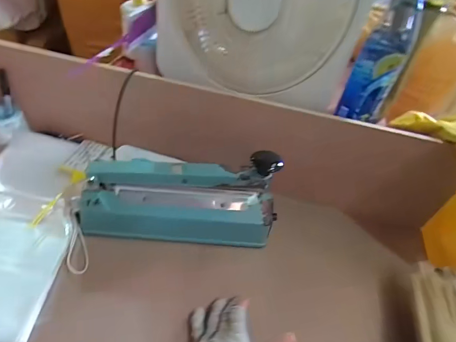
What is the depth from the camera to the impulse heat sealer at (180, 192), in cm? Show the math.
Opposite edges: (79, 199), (277, 215)
Physical span across the view ≈ 30.6 cm
Span in the image = √((277 - 79)² + (215 - 199)²) = 199 px
Focal length ≈ 330 px
Distance from the camera = focal length × physical span / span in the image = 330 × 30.6 / 199 = 50.7 cm
